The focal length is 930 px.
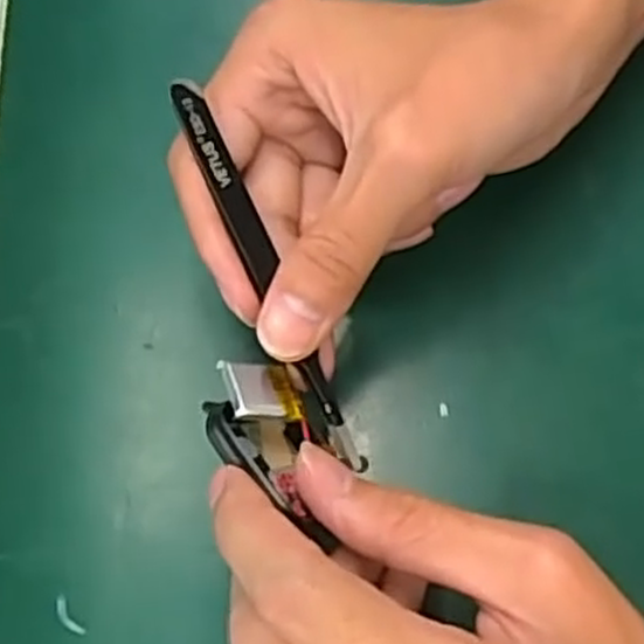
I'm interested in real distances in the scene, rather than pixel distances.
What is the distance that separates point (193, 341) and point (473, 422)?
0.10 m

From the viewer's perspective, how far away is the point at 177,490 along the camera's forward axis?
297 mm

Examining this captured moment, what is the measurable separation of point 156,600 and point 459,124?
0.17 m

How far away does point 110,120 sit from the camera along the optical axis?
13.63 inches

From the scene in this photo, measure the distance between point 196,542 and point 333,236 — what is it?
0.364ft

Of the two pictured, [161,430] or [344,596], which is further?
[161,430]

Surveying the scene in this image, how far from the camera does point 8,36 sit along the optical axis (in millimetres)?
352

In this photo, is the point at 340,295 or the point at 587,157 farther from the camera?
the point at 587,157

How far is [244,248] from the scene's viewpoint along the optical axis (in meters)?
0.26

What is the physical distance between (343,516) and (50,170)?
18.1 centimetres

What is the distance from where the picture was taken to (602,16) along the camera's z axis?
0.26 metres

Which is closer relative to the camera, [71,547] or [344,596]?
[344,596]

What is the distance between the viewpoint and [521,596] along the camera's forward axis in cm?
21.6

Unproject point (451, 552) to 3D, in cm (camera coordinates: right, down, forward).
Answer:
(3.1, 5.5, 22.4)

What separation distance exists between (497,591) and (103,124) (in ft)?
0.73

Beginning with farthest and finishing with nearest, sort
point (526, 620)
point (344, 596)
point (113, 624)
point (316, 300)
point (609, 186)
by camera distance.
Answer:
1. point (609, 186)
2. point (113, 624)
3. point (316, 300)
4. point (526, 620)
5. point (344, 596)

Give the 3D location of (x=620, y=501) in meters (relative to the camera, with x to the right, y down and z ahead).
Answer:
(0.093, 0.056, 0.290)

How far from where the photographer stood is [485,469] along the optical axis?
0.30 m

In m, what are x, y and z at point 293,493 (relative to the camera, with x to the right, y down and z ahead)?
(-0.007, 0.044, 0.237)

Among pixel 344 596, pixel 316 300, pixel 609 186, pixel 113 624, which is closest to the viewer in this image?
pixel 344 596

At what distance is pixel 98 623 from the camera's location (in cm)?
28.1

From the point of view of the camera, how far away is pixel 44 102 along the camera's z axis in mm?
347

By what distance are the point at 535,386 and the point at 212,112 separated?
0.14 meters
